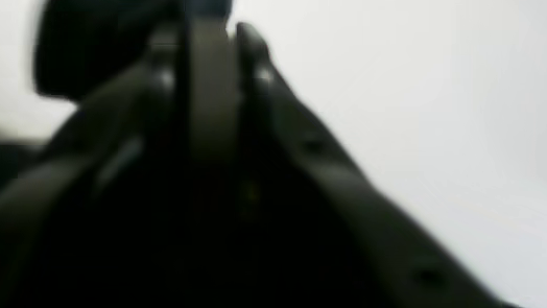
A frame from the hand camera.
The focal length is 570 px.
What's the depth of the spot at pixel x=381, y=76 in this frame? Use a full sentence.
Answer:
Relative to the camera, the spot at pixel x=381, y=76 sits at a depth of 11.6 in.
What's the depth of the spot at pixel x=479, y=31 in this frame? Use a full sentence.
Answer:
Relative to the camera, the spot at pixel x=479, y=31 sits at a depth of 12.6 in.
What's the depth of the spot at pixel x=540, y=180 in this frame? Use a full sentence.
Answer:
Relative to the camera, the spot at pixel x=540, y=180 sits at a depth of 12.5 in.
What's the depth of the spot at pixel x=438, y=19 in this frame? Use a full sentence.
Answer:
Relative to the camera, the spot at pixel x=438, y=19 sits at a depth of 12.3 in.
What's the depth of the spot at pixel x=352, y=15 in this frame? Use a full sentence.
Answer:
Relative to the camera, the spot at pixel x=352, y=15 sits at a depth of 11.6 in.
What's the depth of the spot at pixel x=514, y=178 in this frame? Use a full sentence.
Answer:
Relative to the camera, the spot at pixel x=514, y=178 sits at a depth of 12.3 in.
